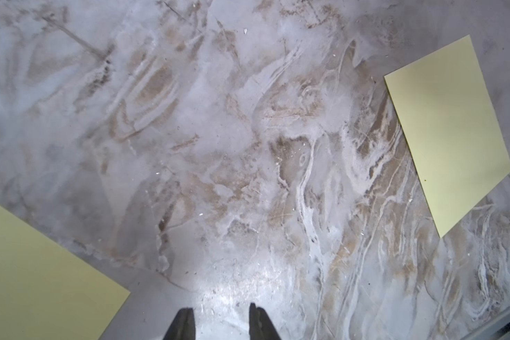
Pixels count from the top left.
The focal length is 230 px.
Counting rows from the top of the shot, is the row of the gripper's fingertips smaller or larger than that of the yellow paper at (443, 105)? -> larger
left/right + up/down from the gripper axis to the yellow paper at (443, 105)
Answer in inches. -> 8.3 to the right, then 2.0 up
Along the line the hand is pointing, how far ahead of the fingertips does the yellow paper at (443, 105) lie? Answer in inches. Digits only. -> 6.6
